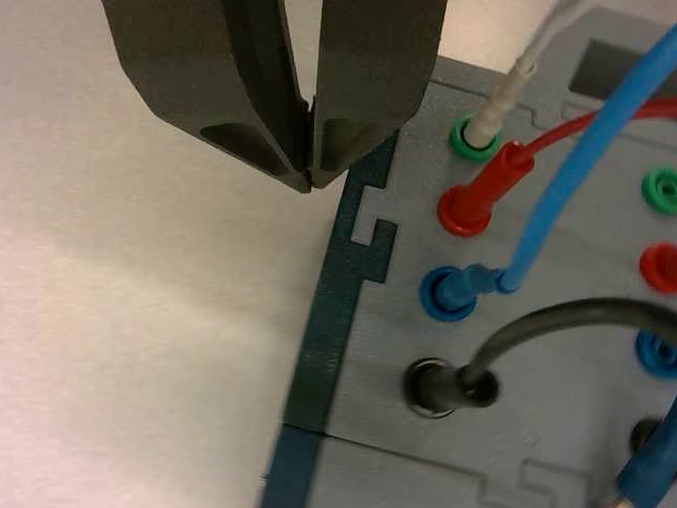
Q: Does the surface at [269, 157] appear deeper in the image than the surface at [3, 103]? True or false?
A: False
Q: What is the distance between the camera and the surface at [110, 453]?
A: Approx. 170 mm
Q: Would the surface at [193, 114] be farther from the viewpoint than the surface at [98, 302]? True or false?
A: False
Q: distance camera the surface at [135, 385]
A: Approx. 178 mm
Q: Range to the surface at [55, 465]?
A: Approx. 167 mm
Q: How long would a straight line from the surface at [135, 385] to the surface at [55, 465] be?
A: Approx. 38 mm
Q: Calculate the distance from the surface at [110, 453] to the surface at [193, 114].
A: Approx. 146 mm
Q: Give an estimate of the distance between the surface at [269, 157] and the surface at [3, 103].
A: Approx. 175 mm
